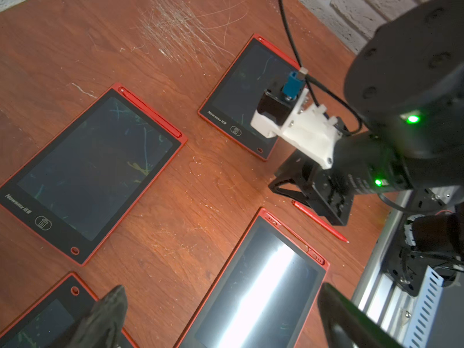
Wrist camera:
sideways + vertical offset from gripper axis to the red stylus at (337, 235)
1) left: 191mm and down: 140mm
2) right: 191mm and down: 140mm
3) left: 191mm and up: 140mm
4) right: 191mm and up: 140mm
2
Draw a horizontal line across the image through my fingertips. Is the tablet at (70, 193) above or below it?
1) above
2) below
1
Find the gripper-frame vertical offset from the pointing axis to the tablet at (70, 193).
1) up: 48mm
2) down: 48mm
2
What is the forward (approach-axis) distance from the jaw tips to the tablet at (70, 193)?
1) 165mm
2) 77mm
1
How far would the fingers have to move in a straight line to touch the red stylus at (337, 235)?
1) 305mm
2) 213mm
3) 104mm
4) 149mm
1
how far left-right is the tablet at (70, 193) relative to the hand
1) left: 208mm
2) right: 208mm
1
